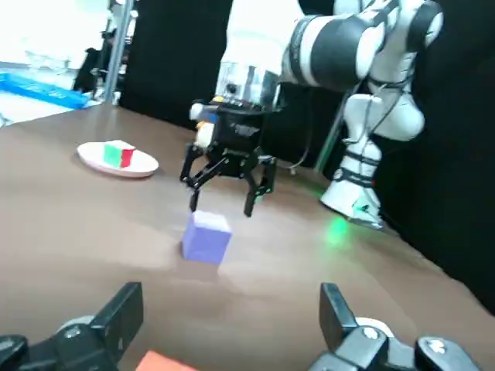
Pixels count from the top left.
| measured depth of the purple block at pixel column 209, row 233 | 450 millimetres |
| forward gap from the jaw tips along the approach axis to the orange block at pixel column 157, row 359 | 53 millimetres |
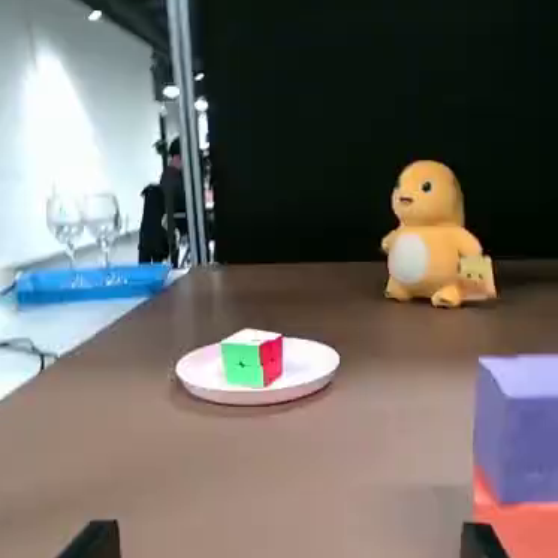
| measured depth of the purple block at pixel column 551, row 415 | 282 millimetres |
| forward gap from the jaw tips along the approach axis to the orange block at pixel column 548, row 539 | 139 millimetres |
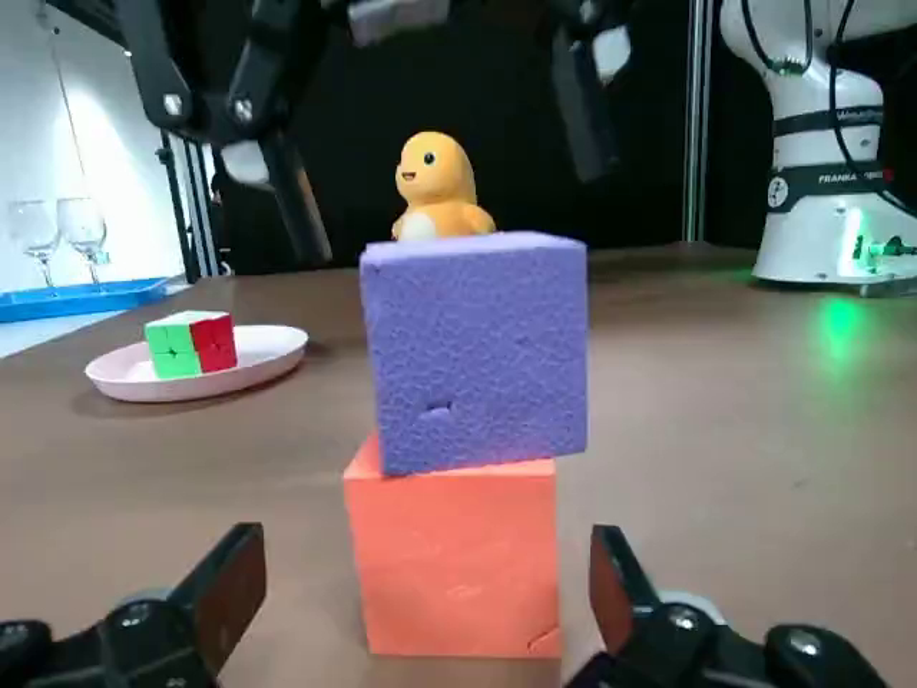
| measured depth of the white plate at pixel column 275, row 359 | 461 millimetres |
| forward gap from the jaw tips along the approach axis to the orange block at pixel column 453, row 545 | 7 millimetres |
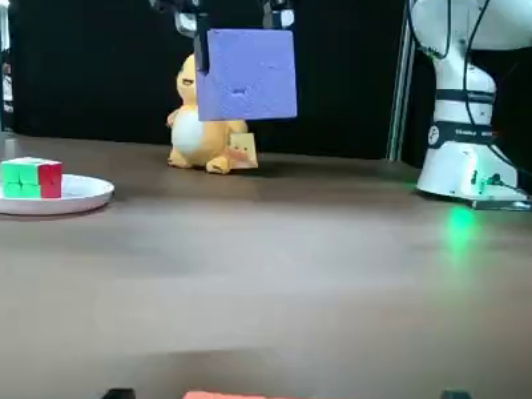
| measured depth of the purple block | 363 millimetres |
